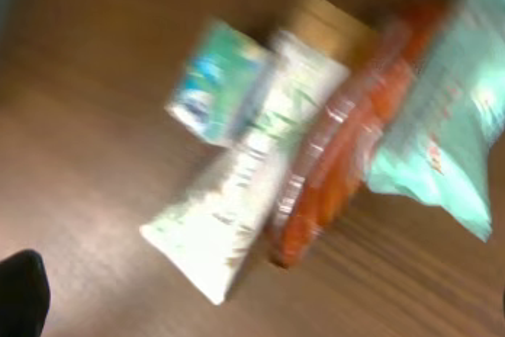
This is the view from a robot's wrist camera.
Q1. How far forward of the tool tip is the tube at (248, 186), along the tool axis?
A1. Approximately 16.8 centimetres.

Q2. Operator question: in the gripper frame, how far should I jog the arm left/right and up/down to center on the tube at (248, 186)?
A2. Left: 1.7 centimetres, down: 9.3 centimetres.

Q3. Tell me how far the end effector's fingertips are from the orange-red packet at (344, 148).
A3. Approximately 17.0 centimetres.

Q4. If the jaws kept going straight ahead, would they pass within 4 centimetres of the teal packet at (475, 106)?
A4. No.

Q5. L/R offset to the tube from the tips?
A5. Left: 1.7 centimetres.

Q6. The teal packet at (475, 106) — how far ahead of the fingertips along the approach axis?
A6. Approximately 11.9 centimetres.

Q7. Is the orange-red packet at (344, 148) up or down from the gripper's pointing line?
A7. Down.

